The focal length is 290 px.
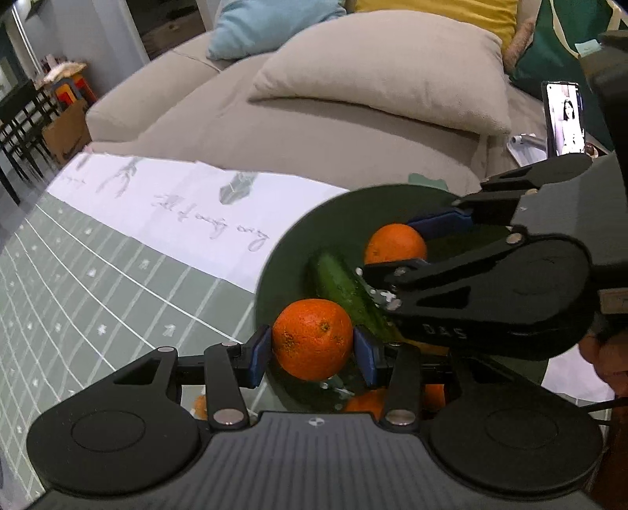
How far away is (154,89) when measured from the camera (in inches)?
23.97

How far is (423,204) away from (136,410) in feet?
0.738

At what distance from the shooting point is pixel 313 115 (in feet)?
1.393

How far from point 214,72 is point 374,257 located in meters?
0.831

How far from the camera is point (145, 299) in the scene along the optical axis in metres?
0.289

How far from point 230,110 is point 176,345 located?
17.17 inches

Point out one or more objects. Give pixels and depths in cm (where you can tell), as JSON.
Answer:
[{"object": "green bowl", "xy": [298, 239], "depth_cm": 21.2}, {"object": "cucumber", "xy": [345, 290], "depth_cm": 20.3}, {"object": "green checked cloth", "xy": [79, 298], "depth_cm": 30.7}, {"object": "phone", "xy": [564, 118]}]

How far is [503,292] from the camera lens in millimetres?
82

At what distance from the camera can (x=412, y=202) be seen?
0.222m

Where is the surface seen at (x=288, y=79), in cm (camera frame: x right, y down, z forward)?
(-4.5, -30.0, 41.4)

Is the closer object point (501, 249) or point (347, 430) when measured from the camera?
point (347, 430)

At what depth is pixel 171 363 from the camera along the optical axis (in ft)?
0.273

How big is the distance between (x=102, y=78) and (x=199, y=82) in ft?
6.484

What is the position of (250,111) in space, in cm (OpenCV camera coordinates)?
(-11.7, -27.0, 46.6)

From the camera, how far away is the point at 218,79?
0.605m

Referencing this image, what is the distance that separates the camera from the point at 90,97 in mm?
1609

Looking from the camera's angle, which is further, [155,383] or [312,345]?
[312,345]

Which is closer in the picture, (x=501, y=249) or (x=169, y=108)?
(x=501, y=249)
